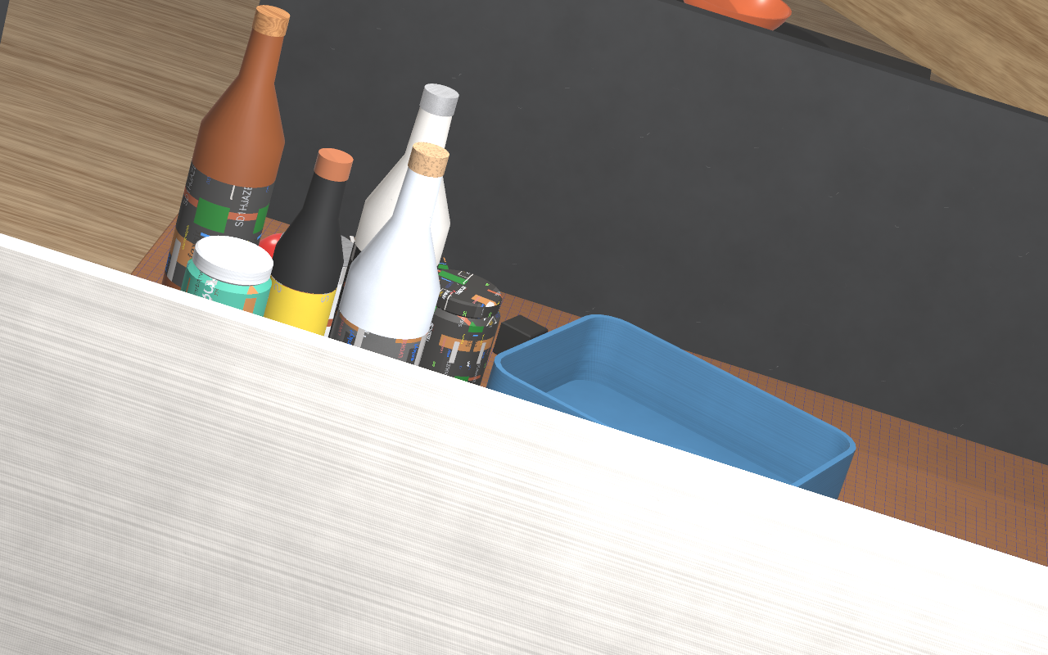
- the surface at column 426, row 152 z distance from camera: 2.23 meters.
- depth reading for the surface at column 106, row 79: 4.90 meters.
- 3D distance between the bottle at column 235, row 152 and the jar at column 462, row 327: 0.25 meters.
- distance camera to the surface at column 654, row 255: 2.95 meters.
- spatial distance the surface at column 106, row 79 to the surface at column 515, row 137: 2.11 meters.
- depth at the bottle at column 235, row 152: 2.45 meters.
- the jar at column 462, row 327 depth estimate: 2.51 meters.
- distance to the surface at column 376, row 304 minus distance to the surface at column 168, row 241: -0.44 meters.
